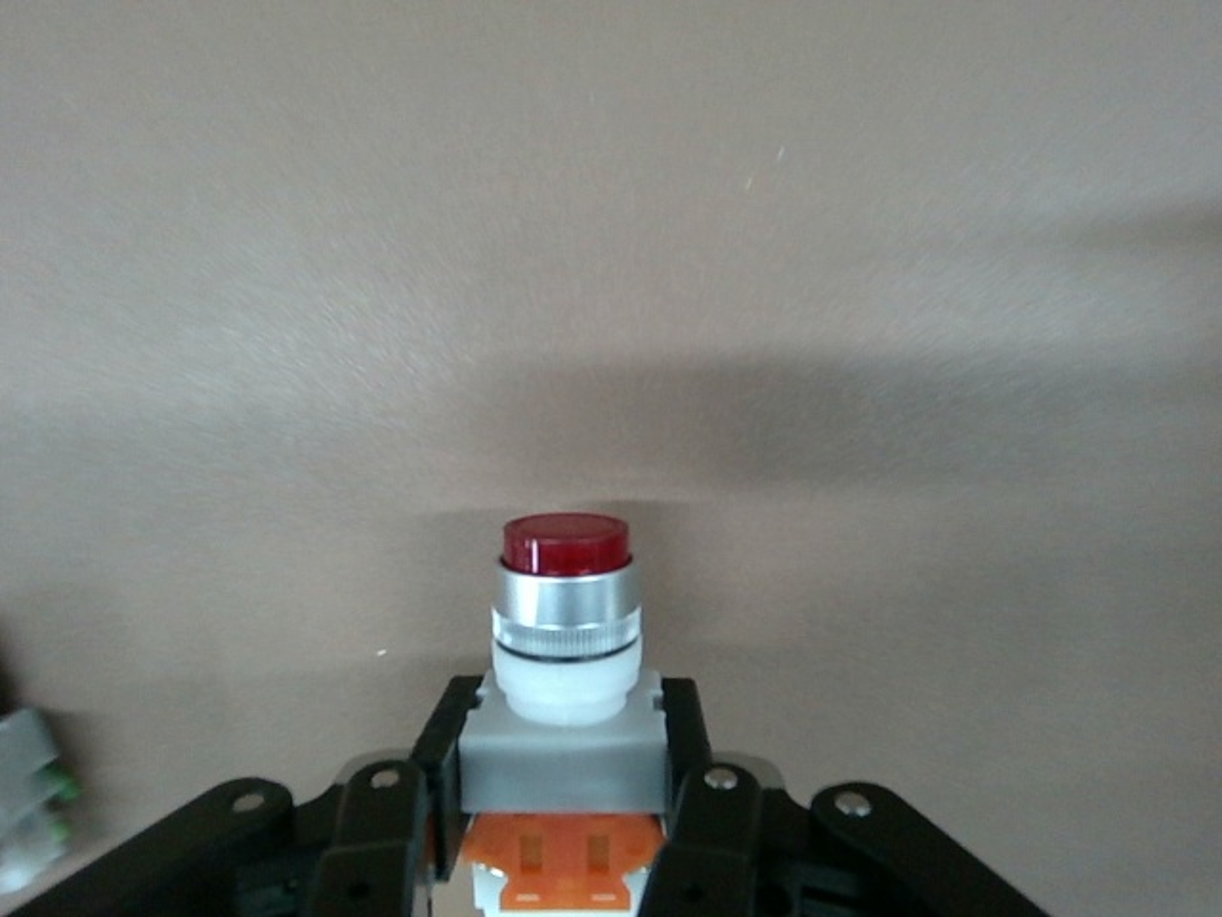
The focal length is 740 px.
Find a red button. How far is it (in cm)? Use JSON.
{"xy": [554, 543], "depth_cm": 13.0}
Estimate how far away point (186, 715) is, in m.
0.176
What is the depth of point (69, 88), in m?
0.159
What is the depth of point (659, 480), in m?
0.174
